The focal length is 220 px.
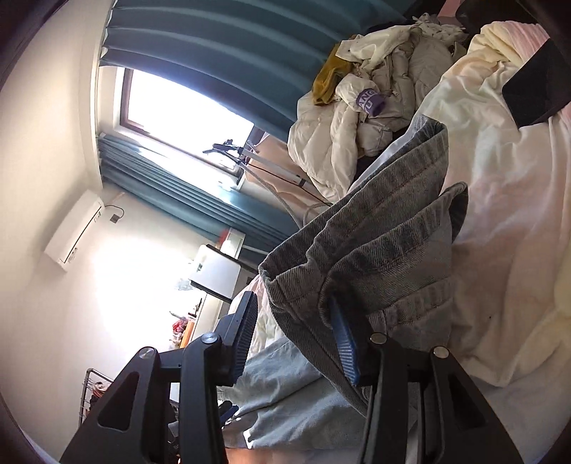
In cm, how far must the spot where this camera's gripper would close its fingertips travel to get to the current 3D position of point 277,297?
2.7

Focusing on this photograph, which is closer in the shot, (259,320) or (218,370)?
(218,370)

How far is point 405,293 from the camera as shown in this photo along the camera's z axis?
0.106 meters

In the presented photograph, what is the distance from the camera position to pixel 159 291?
5.325 ft

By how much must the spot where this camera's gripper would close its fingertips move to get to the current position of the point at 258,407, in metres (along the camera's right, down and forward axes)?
(-0.059, 0.271, 0.185)

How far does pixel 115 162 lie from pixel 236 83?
1.522m

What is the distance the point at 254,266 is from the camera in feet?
6.626

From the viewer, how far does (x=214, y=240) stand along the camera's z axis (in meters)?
2.134

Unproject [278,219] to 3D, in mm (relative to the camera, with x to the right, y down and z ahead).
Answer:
(-98, -178, 1862)

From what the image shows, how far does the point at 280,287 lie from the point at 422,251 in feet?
0.253

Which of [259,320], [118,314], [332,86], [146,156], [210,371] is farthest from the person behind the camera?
[146,156]

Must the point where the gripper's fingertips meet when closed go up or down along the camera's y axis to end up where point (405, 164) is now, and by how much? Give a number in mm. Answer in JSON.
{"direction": "up", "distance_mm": 75}

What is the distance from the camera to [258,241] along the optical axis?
201.9 cm

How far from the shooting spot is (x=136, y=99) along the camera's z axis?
4.165 feet

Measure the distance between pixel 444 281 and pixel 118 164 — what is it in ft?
7.939

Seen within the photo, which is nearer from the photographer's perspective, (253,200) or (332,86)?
(332,86)

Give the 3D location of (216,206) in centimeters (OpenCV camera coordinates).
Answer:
(-64.3, -29.3, 181.5)

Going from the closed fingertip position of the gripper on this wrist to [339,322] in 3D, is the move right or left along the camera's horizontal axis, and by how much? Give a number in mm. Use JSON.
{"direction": "right", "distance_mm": 20}

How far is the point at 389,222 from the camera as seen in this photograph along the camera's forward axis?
0.104 metres

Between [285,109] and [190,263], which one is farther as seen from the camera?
[190,263]

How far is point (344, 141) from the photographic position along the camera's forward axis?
72.7cm

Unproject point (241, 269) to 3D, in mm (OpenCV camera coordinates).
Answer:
(-369, 220, 1601)

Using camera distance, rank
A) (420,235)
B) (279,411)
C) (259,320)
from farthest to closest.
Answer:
(259,320) → (279,411) → (420,235)

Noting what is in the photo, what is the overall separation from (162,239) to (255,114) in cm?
147.4

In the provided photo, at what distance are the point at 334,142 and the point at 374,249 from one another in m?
0.792

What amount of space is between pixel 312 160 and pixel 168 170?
1.322 m

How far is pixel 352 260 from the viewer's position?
0.343 ft
